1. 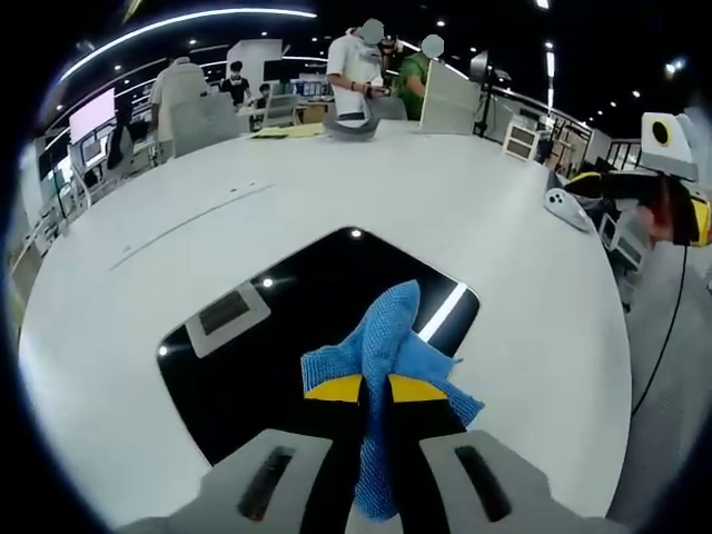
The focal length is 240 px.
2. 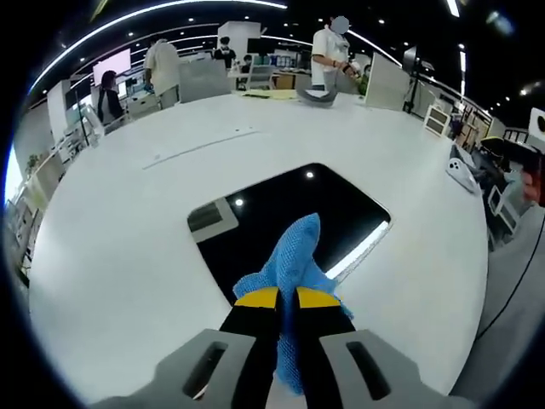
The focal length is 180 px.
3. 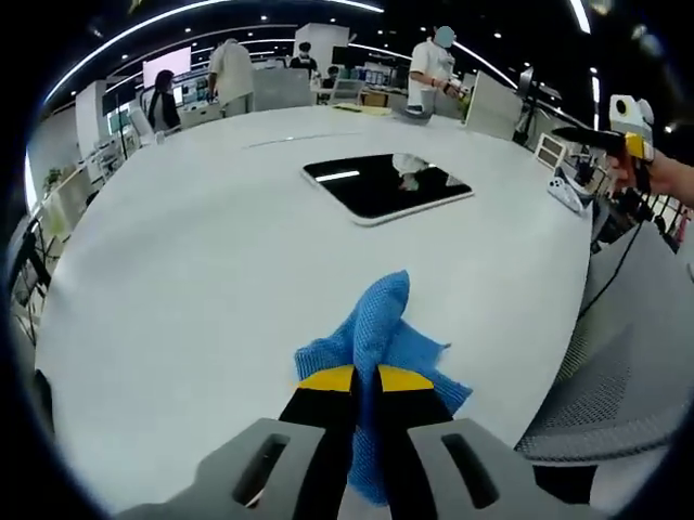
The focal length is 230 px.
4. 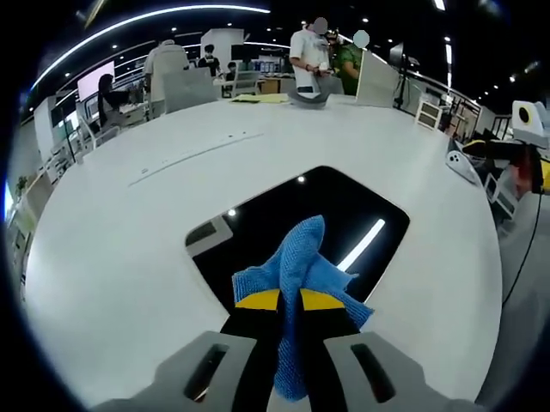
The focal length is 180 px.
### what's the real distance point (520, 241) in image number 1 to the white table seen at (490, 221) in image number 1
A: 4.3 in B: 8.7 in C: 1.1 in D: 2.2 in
D

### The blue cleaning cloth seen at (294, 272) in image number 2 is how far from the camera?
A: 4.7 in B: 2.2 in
A

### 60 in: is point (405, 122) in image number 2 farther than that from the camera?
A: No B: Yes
A

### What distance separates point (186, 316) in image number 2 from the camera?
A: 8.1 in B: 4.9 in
B

